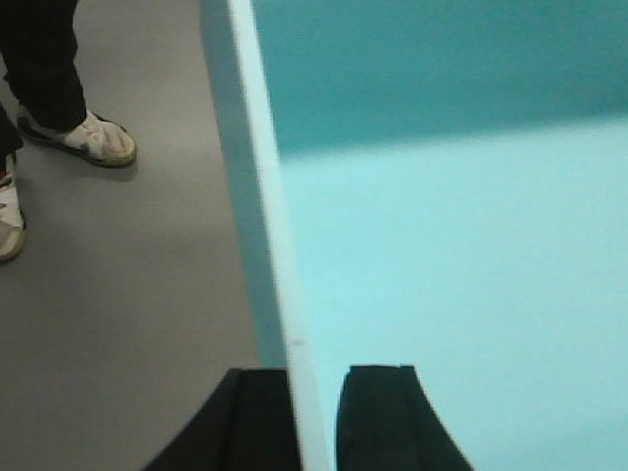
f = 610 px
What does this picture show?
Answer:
A close view from above of a light blue-green container with black gripper fingers at the bottom edge, and a person's shoes on a grey floor at the left.
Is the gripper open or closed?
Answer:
Slightly open
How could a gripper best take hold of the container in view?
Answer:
Place one finger on each side of its rim wall and then close gently.
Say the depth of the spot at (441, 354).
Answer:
~20.2cm
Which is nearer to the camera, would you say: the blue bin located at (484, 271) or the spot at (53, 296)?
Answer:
the blue bin located at (484, 271)
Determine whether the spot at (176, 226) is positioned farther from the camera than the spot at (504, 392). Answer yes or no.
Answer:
yes
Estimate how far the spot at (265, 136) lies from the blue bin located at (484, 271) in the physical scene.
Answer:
~11.7cm
